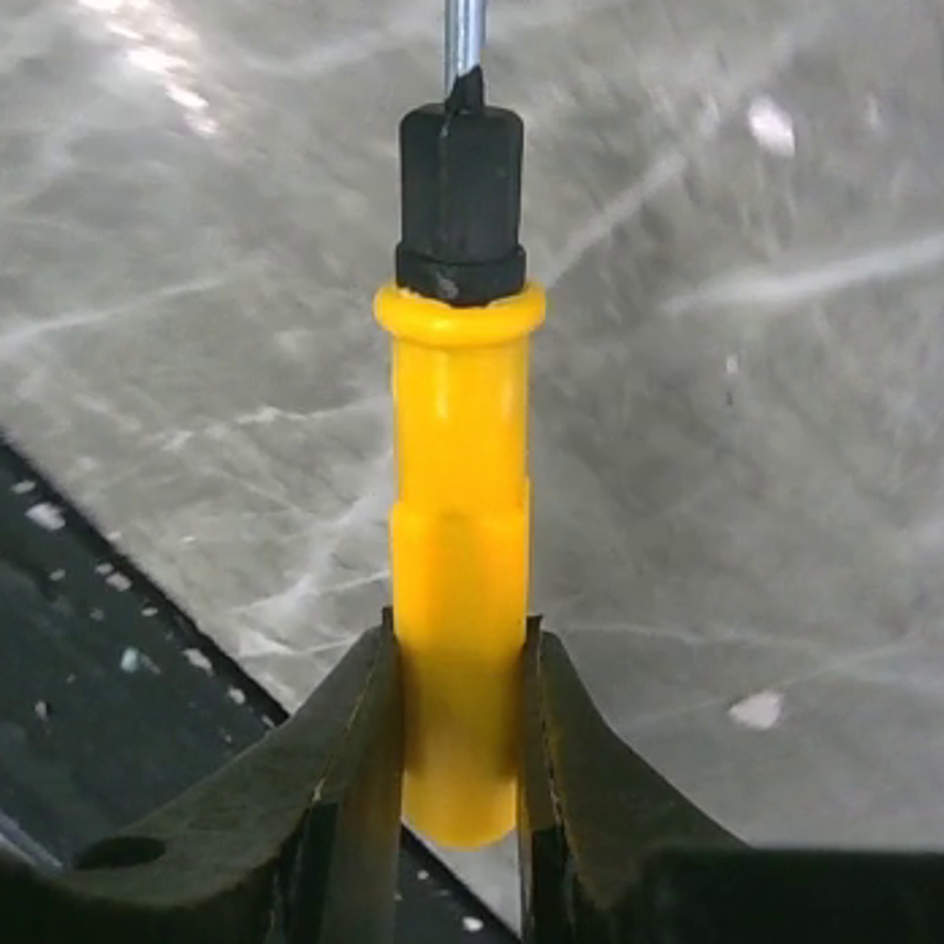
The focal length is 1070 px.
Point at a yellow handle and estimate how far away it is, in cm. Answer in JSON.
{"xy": [459, 362], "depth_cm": 11.4}
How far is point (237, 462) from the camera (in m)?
0.190
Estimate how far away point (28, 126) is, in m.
0.168
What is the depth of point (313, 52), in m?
0.163
